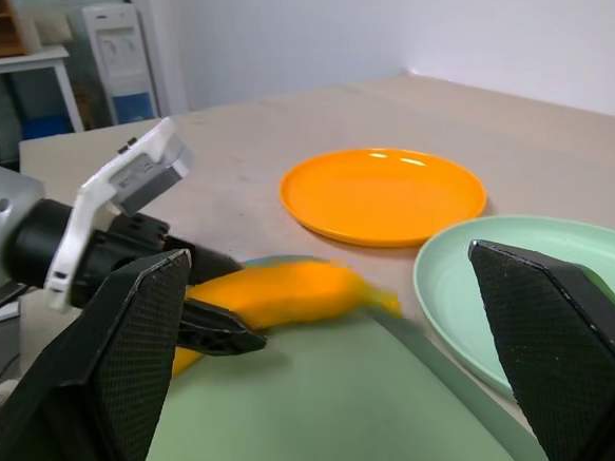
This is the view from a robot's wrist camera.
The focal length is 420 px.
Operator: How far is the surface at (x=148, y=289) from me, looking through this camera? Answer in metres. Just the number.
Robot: 0.076
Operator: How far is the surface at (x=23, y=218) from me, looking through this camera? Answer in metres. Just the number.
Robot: 0.215
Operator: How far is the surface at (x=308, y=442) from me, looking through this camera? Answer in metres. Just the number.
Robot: 0.205
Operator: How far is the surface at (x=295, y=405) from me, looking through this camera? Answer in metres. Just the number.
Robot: 0.222
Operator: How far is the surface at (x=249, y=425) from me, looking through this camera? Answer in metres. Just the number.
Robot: 0.212
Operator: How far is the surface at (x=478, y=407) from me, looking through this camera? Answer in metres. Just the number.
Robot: 0.219
